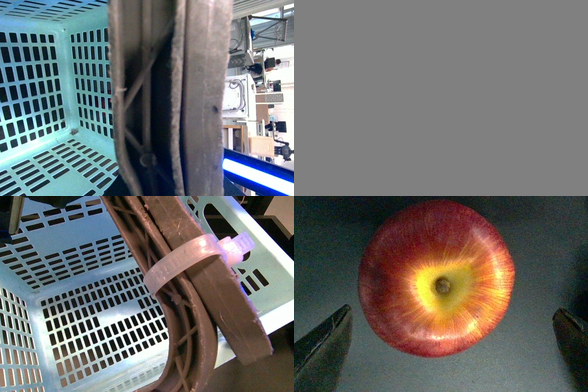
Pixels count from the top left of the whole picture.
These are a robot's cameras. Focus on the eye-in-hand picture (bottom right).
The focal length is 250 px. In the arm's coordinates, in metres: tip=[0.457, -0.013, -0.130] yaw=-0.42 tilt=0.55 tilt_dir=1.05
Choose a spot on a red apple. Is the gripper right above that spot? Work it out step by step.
Red apple: pixel (437, 279)
Where the gripper would land: (451, 315)
Gap right in the image: about -0.007 m
Gap up in the image: about 0.015 m
Image right, in the arm's axes = (cos(yaw), sin(yaw)) = (cos(-0.42), sin(-0.42)) = (0.913, -0.408)
Image up, in the arm's axes = (-sin(yaw), cos(yaw)) = (0.408, 0.913)
Move = gap right * image right + gap up * image up = -0.007 * (0.913, -0.408) + 0.015 * (0.408, 0.913) = (0.000, 0.017) m
New position = tip + move = (0.457, -0.013) + (0.000, 0.017) = (0.457, 0.004) m
Distance to move = sqrt(0.000^2 + 0.017^2) = 0.017 m
Lined up (within 0.02 m)? 0.017 < 0.02, so yes
